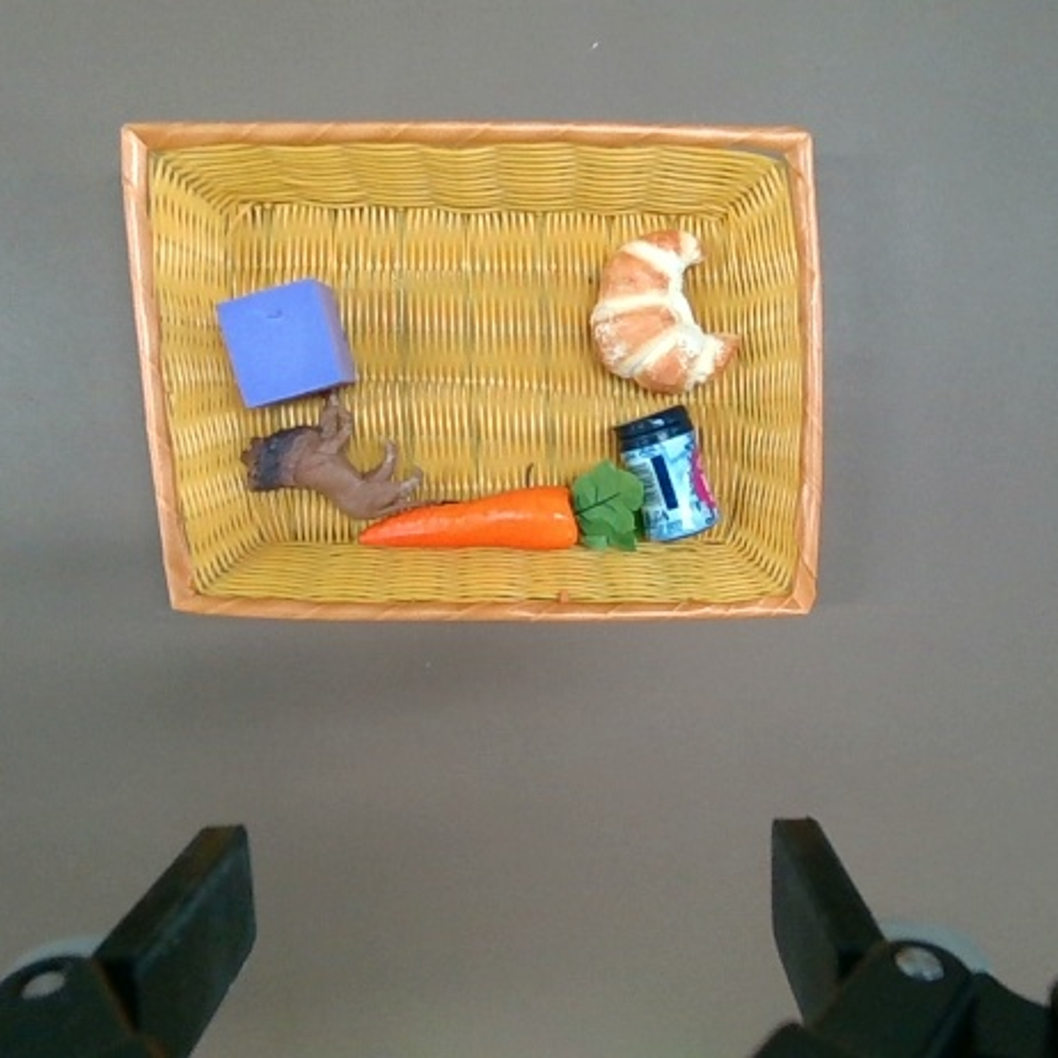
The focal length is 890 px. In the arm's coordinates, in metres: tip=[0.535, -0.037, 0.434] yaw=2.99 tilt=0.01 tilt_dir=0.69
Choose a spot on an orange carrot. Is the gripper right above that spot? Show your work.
Orange carrot: at (530, 518)
Where the gripper would land: (556, 528)
Error right in the image ≈ -0.016 m
Error up in the image ≈ 0.006 m
Image right, in the arm's axes = (cos(yaw), sin(yaw)) = (cos(2.99), sin(2.99)) = (-0.989, 0.151)
Image up, in the arm's axes = (-sin(yaw), cos(yaw)) = (-0.151, -0.989)
Move = error right * image right + error up * image up = -0.016 * (-0.989, 0.151) + 0.006 * (-0.151, -0.989) = (0.015, -0.008) m
Target = tip + move = (0.535, -0.037) + (0.015, -0.008) = (0.550, -0.045) m
Distance to move = sqrt(0.015^2 + (-0.008)^2) = 0.017 m
Lined up (within 0.02 m)? 0.017 < 0.02, so yes
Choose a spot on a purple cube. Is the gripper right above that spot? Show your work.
Purple cube: at (285, 337)
Where the gripper would land: (556, 528)
Error right in the image ≈ -0.151 m
Error up in the image ≈ 0.117 m
Image right, in the arm's axes = (cos(yaw), sin(yaw)) = (cos(2.99), sin(2.99)) = (-0.989, 0.151)
Image up, in the arm's axes = (-sin(yaw), cos(yaw)) = (-0.151, -0.989)
Move = error right * image right + error up * image up = -0.151 * (-0.989, 0.151) + 0.117 * (-0.151, -0.989) = (0.132, -0.139) m
Target = tip + move = (0.535, -0.037) + (0.132, -0.139) = (0.667, -0.176) m
Distance to move = sqrt(0.132^2 + (-0.139)^2) = 0.192 m
Lined up (within 0.02 m)? 0.192 >= 0.02, so no
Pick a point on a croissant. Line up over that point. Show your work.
Croissant: at (651, 342)
Where the gripper would land: (556, 528)
Error right in the image ≈ 0.060 m
Error up in the image ≈ 0.112 m
Image right, in the arm's axes = (cos(yaw), sin(yaw)) = (cos(2.99), sin(2.99)) = (-0.989, 0.151)
Image up, in the arm's axes = (-sin(yaw), cos(yaw)) = (-0.151, -0.989)
Move = error right * image right + error up * image up = 0.060 * (-0.989, 0.151) + 0.112 * (-0.151, -0.989) = (-0.076, -0.102) m
Target = tip + move = (0.535, -0.037) + (-0.076, -0.102) = (0.459, -0.139) m
Distance to move = sqrt((-0.076)^2 + (-0.102)^2) = 0.127 m
Lined up before the move (within 0.02 m)? 0.127 >= 0.02, so no
